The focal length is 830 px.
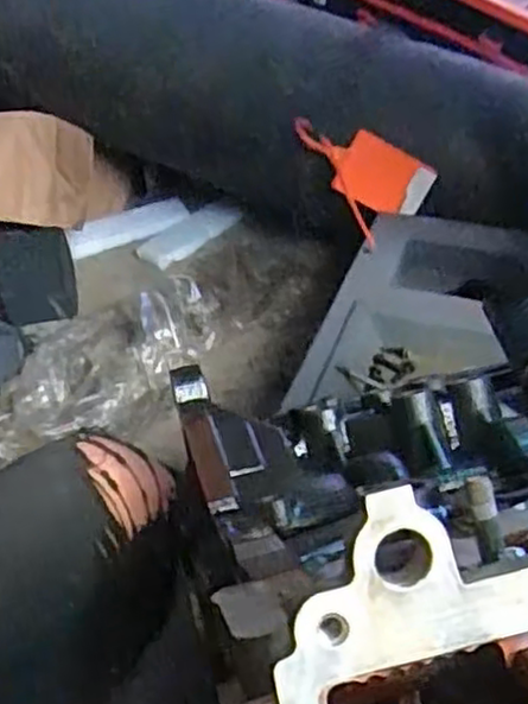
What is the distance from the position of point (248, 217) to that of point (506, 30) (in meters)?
0.479

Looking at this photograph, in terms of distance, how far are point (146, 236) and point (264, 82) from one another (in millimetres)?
297

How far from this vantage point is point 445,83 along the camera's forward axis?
1.130 meters

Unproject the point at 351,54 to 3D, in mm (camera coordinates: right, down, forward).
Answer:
(119, -407, 1154)

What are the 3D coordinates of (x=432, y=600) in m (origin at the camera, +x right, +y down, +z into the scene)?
(0.037, 0.054, 0.180)

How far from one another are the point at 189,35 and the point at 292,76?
0.161m

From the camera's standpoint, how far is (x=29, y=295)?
121.4 cm

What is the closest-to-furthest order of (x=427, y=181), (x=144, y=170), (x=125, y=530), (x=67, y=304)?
(x=125, y=530), (x=427, y=181), (x=67, y=304), (x=144, y=170)

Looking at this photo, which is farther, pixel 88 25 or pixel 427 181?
pixel 88 25

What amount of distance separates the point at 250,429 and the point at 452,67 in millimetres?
813

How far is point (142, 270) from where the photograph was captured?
50.64 inches

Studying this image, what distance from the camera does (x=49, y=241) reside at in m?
1.236

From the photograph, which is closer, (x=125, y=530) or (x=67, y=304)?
(x=125, y=530)

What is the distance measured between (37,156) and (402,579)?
1.114m

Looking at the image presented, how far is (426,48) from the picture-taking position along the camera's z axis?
1.123m

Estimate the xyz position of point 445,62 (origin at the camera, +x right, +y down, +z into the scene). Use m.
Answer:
(0.238, -0.381, 1.118)

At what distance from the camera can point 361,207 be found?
3.506 feet

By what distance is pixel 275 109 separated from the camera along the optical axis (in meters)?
1.229

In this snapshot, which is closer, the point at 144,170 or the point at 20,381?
the point at 20,381

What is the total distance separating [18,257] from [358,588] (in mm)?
1152

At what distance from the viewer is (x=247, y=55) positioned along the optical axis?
119.1cm

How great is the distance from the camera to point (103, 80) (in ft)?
4.192

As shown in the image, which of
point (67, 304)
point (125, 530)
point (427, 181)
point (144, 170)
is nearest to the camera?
point (125, 530)
